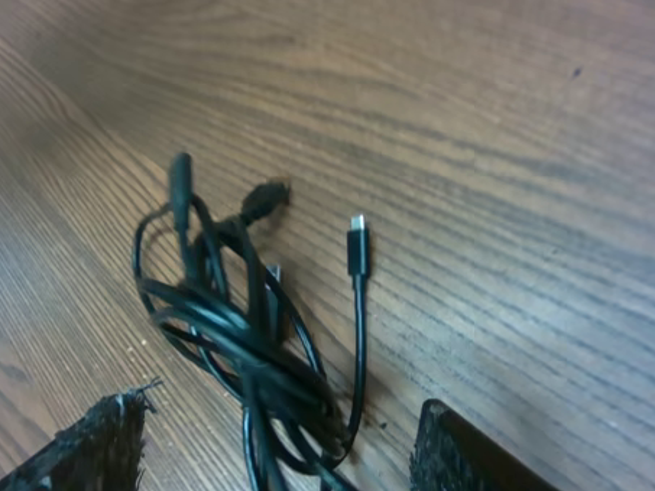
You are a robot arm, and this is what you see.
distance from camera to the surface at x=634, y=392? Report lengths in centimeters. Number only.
18.7
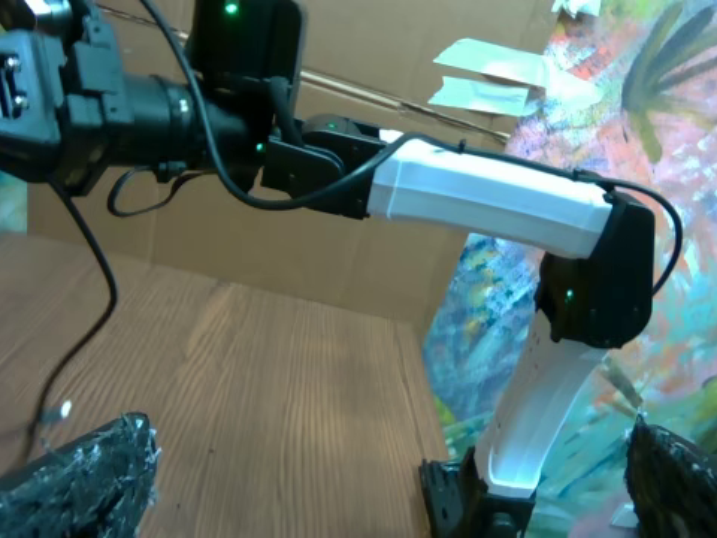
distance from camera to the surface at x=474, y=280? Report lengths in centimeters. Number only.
107.2
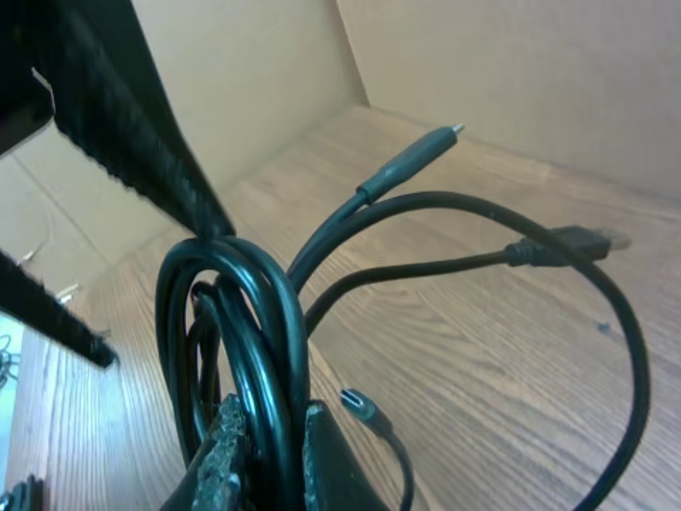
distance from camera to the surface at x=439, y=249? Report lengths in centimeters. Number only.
57.6
